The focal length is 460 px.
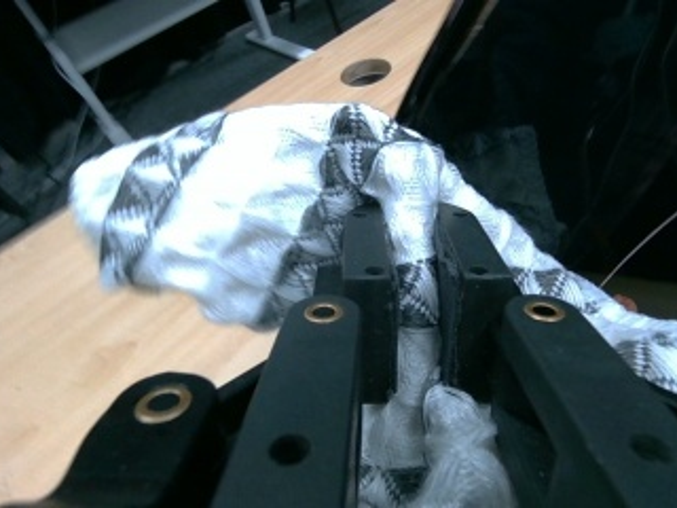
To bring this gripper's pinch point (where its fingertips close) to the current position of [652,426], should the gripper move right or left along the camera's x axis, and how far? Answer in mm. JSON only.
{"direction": "right", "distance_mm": 23}

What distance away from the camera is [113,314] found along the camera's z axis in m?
0.317

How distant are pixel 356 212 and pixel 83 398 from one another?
0.823 feet

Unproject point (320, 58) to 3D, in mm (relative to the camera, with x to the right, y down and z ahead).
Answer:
(-18, -205, 482)

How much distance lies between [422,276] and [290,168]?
0.124ft

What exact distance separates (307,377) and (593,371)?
3.9 cm

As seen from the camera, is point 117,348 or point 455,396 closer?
point 455,396

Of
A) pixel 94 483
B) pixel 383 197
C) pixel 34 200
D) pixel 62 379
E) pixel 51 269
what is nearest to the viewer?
pixel 94 483

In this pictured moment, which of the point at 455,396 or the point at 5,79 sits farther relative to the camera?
the point at 5,79

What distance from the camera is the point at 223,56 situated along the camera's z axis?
2.103 meters

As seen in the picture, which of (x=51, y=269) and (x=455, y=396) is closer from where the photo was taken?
(x=455, y=396)

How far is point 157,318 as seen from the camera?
0.305m

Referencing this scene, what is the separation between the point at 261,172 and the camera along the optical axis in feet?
0.340

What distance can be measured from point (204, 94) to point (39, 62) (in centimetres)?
56.6

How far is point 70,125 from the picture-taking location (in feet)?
6.300

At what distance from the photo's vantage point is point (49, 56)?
1690mm

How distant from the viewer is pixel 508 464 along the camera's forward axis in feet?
0.245

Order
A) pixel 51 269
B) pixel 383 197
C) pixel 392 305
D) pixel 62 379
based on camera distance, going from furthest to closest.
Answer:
pixel 51 269, pixel 62 379, pixel 383 197, pixel 392 305

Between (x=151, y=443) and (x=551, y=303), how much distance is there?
0.063 m

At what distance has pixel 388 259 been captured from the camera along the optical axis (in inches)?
3.41

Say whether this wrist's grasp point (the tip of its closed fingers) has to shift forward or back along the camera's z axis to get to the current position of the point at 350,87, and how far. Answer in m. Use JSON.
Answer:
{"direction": "forward", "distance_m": 0.323}

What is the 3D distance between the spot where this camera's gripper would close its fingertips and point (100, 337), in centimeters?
26.6

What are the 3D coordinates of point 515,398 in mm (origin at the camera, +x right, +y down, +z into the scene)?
(30, 24, 75)

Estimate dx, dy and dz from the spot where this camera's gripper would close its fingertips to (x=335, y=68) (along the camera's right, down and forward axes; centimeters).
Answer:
(-1.6, -18.1, 35.3)

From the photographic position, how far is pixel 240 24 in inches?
87.15

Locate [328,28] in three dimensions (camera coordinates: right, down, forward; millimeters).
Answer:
(-38, -982, 2004)

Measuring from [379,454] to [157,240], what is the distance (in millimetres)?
63
